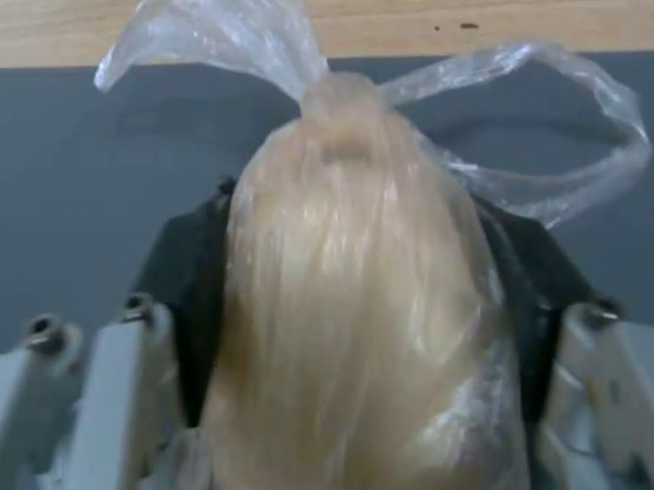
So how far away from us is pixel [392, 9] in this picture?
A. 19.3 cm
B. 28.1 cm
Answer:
A. 19.3 cm
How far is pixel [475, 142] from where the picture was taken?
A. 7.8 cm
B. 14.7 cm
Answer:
B. 14.7 cm
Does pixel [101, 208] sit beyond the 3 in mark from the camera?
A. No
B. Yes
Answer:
B. Yes
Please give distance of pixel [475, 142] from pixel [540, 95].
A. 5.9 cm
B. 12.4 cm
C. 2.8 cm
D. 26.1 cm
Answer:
C. 2.8 cm
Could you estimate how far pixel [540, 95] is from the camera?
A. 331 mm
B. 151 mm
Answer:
B. 151 mm
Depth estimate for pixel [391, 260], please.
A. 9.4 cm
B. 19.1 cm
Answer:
A. 9.4 cm
